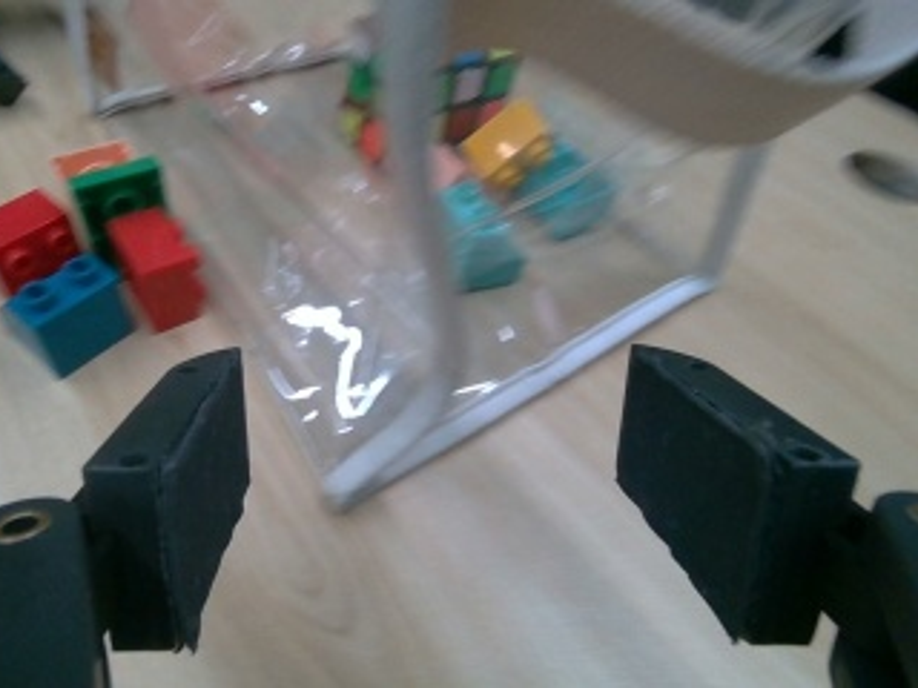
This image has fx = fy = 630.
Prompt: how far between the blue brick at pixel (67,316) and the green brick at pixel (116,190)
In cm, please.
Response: About 5.0 cm.

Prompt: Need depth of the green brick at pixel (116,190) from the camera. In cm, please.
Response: About 22.1 cm.

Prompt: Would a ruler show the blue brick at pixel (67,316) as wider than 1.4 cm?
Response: Yes.

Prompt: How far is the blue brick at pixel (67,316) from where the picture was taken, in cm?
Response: About 20.2 cm.

